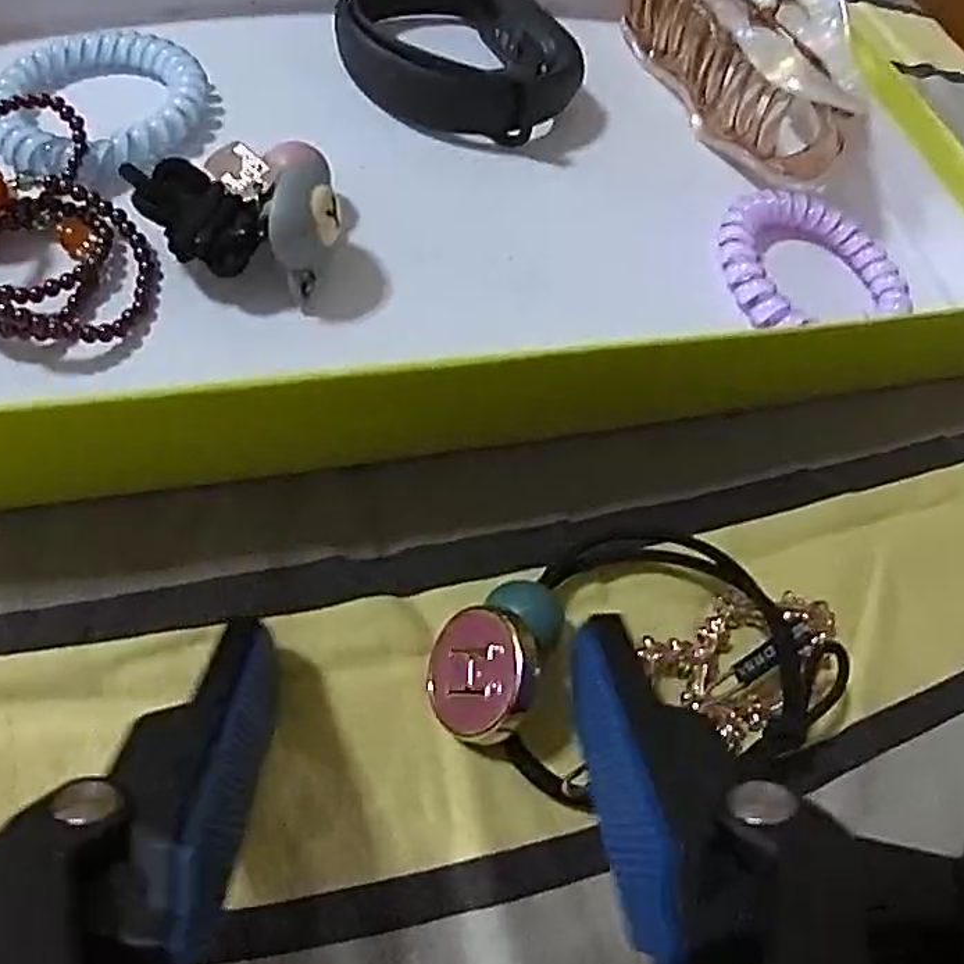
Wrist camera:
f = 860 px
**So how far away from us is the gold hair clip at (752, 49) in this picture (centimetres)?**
18.0 centimetres

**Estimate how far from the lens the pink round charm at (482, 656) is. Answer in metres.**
0.122 metres

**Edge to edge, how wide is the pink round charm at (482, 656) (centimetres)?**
1.6 centimetres

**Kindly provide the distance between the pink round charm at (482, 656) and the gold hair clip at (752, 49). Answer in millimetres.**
153 millimetres

